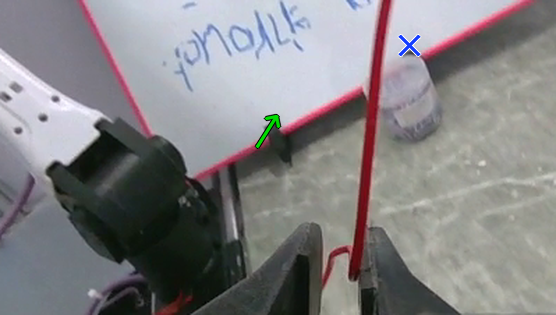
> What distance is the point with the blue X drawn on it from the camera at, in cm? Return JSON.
{"answer_cm": 57.5}
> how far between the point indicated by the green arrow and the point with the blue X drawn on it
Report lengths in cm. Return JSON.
{"answer_cm": 14.7}
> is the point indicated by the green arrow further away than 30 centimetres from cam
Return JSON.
{"answer": true}
